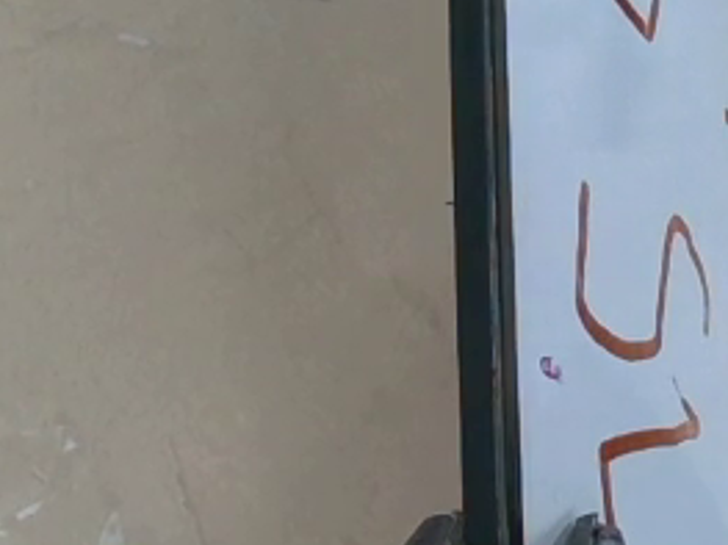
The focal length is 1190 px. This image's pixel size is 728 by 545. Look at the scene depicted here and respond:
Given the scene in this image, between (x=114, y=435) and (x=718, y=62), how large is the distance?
0.703ft

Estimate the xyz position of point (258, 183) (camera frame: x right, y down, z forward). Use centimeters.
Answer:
(-3.0, -2.6, 37.4)

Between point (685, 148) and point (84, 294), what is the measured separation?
0.713ft

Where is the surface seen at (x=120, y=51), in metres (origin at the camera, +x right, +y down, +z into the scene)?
(-0.070, -0.065, 0.377)

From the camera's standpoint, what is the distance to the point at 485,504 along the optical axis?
0.129 m

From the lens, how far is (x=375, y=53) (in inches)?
15.26

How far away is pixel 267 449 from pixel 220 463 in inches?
0.54

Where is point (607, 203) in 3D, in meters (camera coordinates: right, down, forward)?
(0.034, -0.010, 0.162)

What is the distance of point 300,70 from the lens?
0.383 meters

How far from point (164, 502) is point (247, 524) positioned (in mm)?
24

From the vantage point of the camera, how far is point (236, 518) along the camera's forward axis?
1.160 feet

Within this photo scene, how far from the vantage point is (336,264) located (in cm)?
37.2

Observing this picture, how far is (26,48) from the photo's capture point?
0.373 metres

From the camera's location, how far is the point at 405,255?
1.234 feet

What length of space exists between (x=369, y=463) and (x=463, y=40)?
23.5 centimetres

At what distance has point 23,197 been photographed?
0.365 metres

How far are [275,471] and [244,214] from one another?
7.8 cm

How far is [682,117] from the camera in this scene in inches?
7.51
